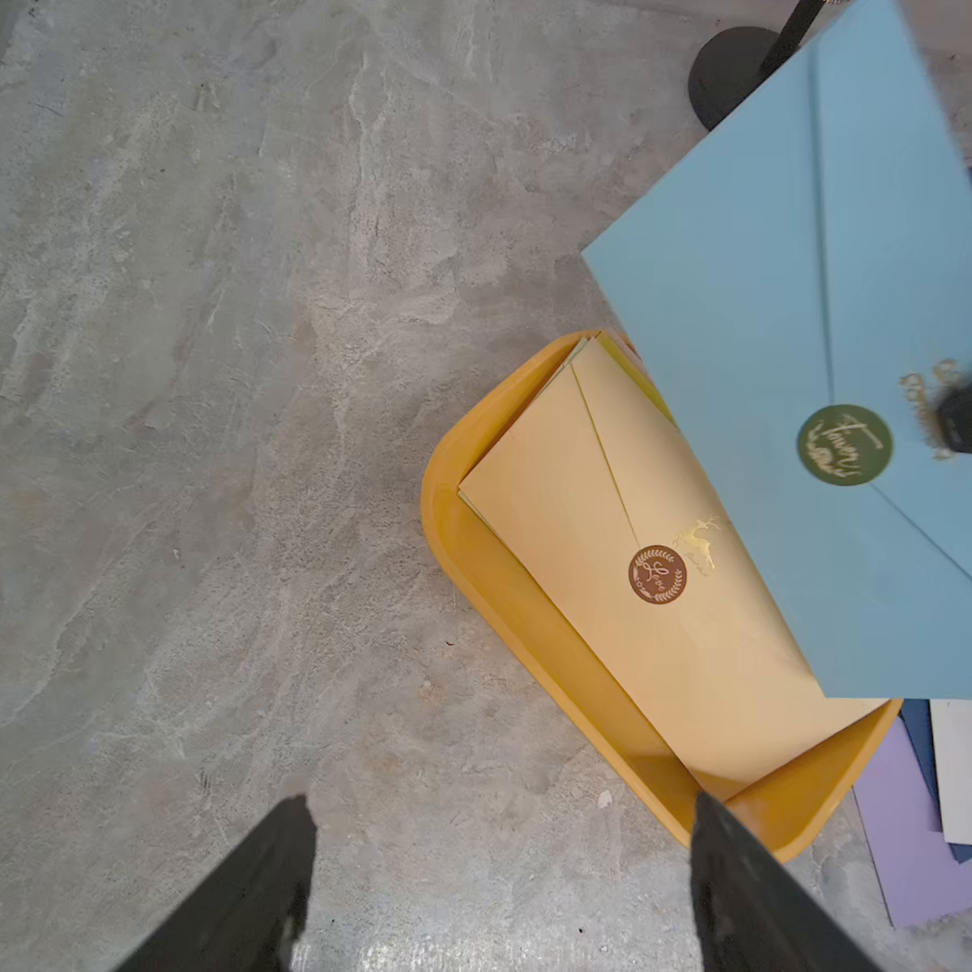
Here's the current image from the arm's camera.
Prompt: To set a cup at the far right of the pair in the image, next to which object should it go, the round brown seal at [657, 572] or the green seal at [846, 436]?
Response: The green seal

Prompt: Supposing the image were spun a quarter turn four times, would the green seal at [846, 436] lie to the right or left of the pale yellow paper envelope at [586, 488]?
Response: Right

